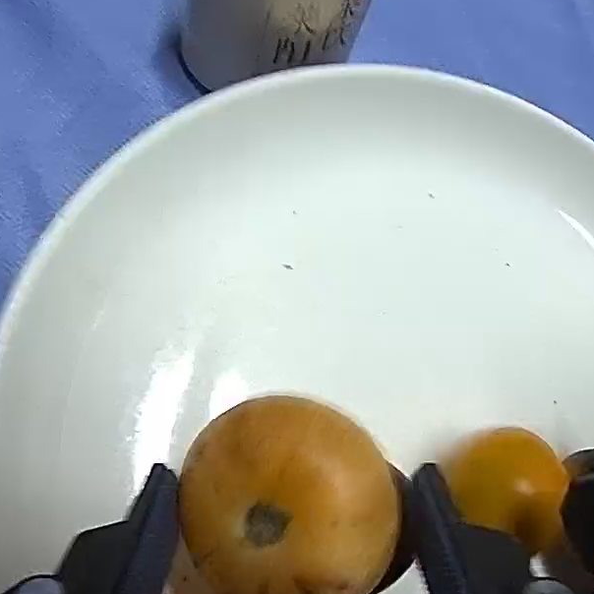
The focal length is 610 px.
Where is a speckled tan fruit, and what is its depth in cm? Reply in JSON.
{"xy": [290, 507], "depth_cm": 10.6}
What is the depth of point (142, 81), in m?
0.210
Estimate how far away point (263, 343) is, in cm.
17.7
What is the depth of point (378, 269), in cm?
19.5
